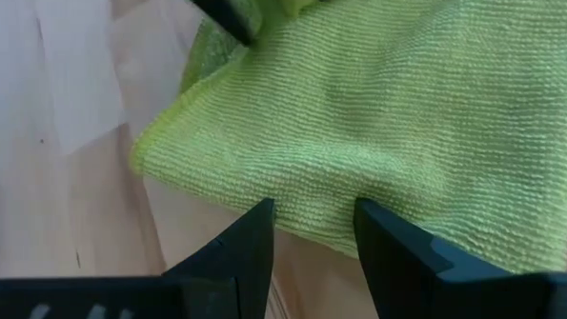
### distance from the spot at pixel (492, 229) to the spot at pixel (76, 194)? [mm]
About 181 millimetres.

### What distance is there between the spot at pixel (525, 60) and the spot at pixel (235, 235)? [mm]
About 112 millimetres.

### Find the depth of the spot at pixel (235, 235). [mm]
About 75 millimetres.

### How far away from the viewer does the spot at pixel (492, 229) sit? [mm]
About 92 millimetres.

### Quick one: the spot at pixel (377, 279) nearer the lens than the spot at pixel (76, 194)? (Y/N)
Y.

### At what distance from the camera does the spot at pixel (388, 249) appear? [mm]
About 78 millimetres.

### From this vantage point, how far off is the spot at pixel (525, 60)? [mm]
About 104 millimetres.

